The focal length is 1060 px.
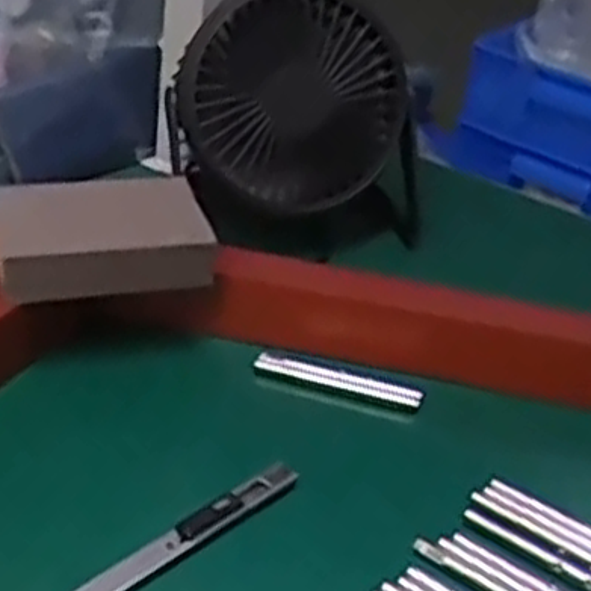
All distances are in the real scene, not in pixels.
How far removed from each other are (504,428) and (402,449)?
50 millimetres

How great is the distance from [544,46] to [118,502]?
115.0cm

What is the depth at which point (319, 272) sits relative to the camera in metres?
0.51

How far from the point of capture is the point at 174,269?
48.8 cm

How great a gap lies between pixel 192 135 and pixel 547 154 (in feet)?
2.98

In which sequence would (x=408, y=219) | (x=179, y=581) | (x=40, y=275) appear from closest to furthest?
(x=179, y=581), (x=40, y=275), (x=408, y=219)

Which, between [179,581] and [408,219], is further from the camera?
[408,219]

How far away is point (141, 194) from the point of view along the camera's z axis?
1.693 ft

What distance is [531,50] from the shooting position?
4.552 ft

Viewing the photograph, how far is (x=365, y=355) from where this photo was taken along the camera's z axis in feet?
1.70

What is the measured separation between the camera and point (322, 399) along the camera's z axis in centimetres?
49.9

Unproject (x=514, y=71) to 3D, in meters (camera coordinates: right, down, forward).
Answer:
(0.275, -0.281, 1.344)

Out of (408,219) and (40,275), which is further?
(408,219)

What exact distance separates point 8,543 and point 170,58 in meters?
0.36

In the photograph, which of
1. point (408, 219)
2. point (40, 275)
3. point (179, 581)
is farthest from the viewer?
point (408, 219)

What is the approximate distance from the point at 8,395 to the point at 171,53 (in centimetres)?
27.8

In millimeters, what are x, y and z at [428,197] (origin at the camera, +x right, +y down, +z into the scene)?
(80, -60, 647)

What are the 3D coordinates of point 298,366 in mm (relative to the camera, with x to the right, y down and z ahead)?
(1, 34, 505)

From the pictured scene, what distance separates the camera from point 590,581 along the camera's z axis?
1.355ft

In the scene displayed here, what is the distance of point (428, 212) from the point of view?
0.65 m

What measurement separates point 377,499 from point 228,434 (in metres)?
0.07

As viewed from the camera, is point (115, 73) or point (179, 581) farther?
point (115, 73)

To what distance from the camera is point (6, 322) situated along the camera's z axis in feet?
1.56
